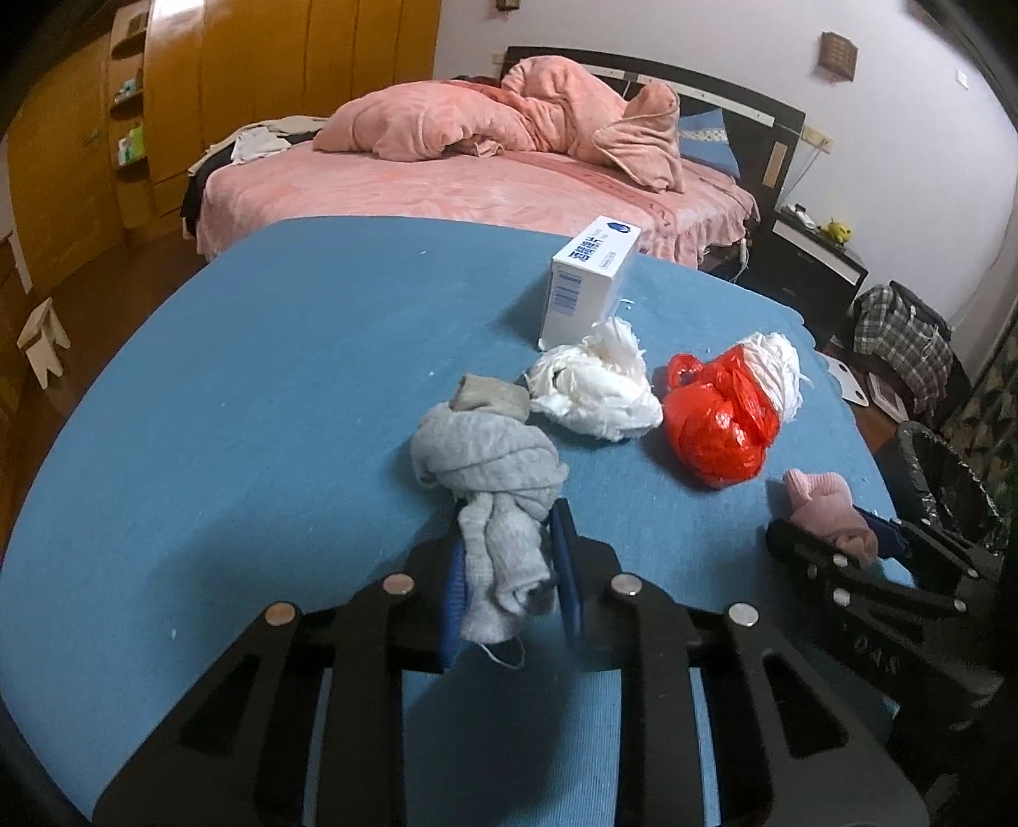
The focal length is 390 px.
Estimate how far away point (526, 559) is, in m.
0.096
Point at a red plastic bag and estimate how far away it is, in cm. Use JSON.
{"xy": [723, 423], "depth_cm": 14.7}
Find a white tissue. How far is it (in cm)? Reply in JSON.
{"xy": [592, 389], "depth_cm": 15.7}
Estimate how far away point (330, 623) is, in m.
0.067
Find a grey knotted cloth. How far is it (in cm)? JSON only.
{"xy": [500, 463], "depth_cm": 10.9}
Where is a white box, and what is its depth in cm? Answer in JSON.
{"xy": [592, 265], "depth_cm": 17.7}
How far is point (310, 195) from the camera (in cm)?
49.7
